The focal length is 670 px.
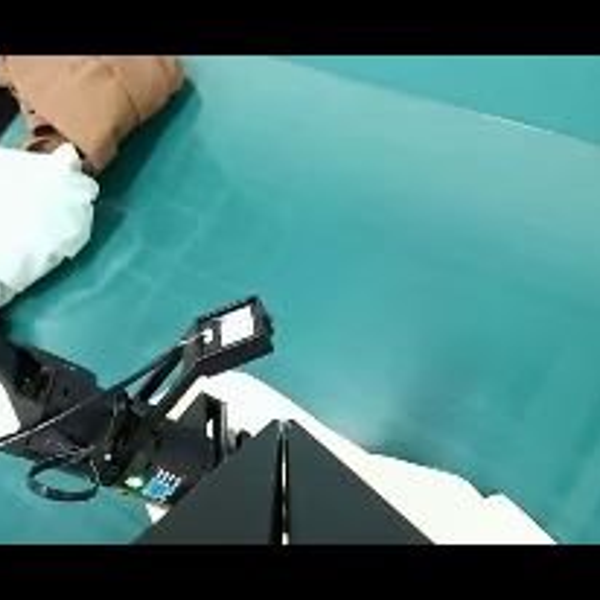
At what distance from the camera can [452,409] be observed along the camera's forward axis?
0.57 meters

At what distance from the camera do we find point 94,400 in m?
0.37

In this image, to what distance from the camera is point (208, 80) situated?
0.82 m

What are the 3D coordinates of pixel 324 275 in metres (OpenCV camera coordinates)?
(0.024, -0.024, 0.665)

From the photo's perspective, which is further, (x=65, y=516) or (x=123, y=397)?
(x=65, y=516)

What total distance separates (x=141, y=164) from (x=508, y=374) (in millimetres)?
483

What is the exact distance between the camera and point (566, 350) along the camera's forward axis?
22.48 inches

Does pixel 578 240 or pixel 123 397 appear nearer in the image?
pixel 123 397

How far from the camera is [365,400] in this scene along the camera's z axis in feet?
1.96

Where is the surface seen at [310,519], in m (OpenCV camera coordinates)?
(0.002, 0.038, 0.113)

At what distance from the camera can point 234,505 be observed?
0.11 meters

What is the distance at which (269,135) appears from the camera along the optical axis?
76.1cm

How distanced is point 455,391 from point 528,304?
0.327 feet

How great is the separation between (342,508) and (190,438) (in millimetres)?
332

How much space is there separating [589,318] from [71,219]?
52.9 centimetres

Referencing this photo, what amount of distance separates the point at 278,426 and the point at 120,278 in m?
0.61

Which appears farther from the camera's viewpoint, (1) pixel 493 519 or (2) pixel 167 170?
(2) pixel 167 170

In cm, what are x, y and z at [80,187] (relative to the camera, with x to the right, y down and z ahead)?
(-24.4, -12.5, 73.4)

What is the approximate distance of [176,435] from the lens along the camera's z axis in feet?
1.39

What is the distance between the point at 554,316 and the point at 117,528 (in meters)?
0.43

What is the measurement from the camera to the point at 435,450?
563 millimetres
